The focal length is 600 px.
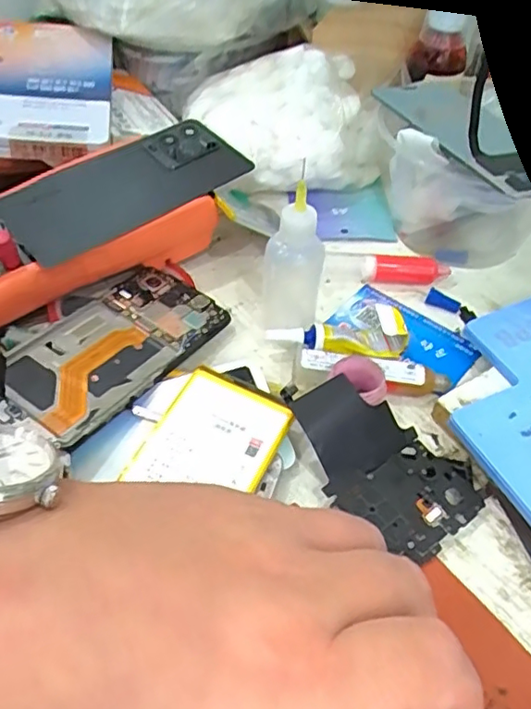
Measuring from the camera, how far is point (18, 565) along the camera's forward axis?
0.139m

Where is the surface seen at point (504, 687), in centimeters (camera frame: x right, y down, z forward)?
(9.7, 13.5, 24.3)

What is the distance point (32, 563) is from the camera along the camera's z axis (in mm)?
140

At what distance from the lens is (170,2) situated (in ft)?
1.446

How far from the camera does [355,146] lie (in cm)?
46.1

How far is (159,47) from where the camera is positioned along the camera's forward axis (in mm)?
495

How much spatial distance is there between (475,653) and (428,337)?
7.38 inches

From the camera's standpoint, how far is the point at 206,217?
391 millimetres

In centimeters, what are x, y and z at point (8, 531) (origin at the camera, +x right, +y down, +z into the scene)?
(-6.3, 4.3, 14.6)

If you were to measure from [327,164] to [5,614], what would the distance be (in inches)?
15.50

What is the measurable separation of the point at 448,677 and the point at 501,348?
0.772 feet

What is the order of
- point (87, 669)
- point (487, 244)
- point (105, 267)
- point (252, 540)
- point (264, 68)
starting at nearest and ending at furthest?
point (87, 669), point (252, 540), point (105, 267), point (487, 244), point (264, 68)

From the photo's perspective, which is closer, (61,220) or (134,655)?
(134,655)

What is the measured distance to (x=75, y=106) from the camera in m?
0.437

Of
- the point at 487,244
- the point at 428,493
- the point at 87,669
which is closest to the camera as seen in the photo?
the point at 87,669

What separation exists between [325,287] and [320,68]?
173 mm

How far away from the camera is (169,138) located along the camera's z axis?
413mm

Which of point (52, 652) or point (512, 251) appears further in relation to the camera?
point (512, 251)

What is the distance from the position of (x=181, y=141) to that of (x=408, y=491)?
27.9 cm

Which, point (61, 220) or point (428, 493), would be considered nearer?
point (428, 493)

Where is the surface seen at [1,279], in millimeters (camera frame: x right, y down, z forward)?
(-151, -43, 341)

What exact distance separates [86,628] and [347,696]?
2.35 inches

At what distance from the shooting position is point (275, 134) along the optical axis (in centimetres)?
43.1
